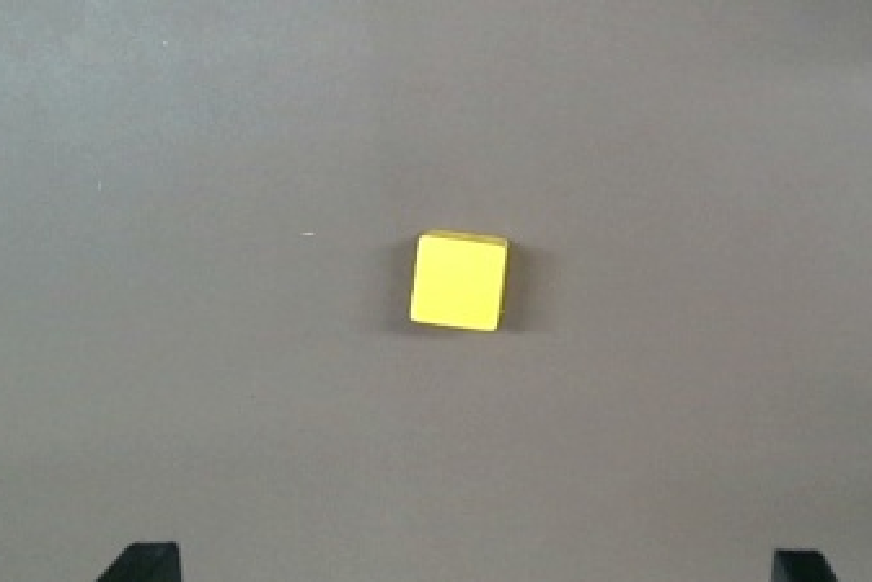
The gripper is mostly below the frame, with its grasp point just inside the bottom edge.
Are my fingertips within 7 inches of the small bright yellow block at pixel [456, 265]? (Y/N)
N
